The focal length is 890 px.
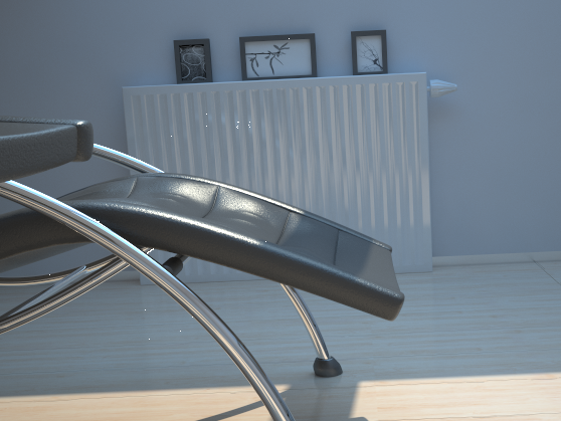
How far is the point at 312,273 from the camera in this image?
5.17 feet

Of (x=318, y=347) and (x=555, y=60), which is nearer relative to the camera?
(x=318, y=347)

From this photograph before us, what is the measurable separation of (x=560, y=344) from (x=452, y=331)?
343mm

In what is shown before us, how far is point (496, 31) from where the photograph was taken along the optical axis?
3.58 meters

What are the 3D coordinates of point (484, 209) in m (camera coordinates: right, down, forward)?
(0.85, -0.01, 3.67)

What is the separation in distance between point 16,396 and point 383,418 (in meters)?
0.97

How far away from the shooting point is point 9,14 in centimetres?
374

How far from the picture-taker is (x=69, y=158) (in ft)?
3.72

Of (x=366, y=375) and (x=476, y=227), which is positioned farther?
(x=476, y=227)

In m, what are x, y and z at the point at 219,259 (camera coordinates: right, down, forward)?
(-0.11, 0.09, 1.58)

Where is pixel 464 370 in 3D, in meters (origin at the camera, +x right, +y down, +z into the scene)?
(0.48, 0.41, 2.26)

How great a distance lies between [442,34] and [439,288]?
1054 mm

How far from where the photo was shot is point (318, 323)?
287 centimetres

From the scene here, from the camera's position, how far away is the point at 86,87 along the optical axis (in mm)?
3744

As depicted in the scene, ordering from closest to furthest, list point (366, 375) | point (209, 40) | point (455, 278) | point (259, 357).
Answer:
point (366, 375), point (259, 357), point (455, 278), point (209, 40)

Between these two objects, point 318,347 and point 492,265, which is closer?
point 318,347

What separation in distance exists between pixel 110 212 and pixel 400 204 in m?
2.15

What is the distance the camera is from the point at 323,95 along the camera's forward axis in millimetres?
3550

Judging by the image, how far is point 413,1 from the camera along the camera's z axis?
360 cm

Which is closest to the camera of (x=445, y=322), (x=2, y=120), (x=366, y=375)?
(x=2, y=120)

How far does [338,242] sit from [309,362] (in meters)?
0.52

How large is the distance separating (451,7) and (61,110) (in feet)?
5.37

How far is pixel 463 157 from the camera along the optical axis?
12.0ft
